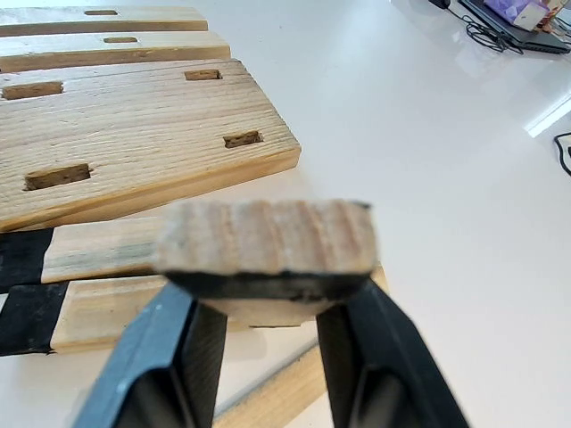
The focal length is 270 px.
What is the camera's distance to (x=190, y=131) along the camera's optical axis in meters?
0.213

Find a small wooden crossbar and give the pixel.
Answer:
(268, 235)

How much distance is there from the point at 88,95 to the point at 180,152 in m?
0.084

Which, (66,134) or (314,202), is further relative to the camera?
(66,134)

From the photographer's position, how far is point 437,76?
44.9 centimetres

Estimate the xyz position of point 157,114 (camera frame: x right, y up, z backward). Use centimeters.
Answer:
(-9.5, 9.0, -21.2)

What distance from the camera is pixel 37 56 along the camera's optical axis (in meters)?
0.213

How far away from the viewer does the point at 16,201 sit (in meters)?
0.149

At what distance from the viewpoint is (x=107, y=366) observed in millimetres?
57

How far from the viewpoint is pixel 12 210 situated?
0.478 ft

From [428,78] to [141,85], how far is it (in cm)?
43.1

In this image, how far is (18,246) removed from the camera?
0.138 metres

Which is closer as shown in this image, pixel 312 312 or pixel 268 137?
pixel 312 312

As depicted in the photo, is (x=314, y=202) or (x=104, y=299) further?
(x=104, y=299)

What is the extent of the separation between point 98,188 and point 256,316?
0.486ft

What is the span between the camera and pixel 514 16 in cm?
67.6

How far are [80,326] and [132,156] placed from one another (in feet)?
0.370

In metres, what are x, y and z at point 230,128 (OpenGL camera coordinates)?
(-0.041, 0.085, -0.228)
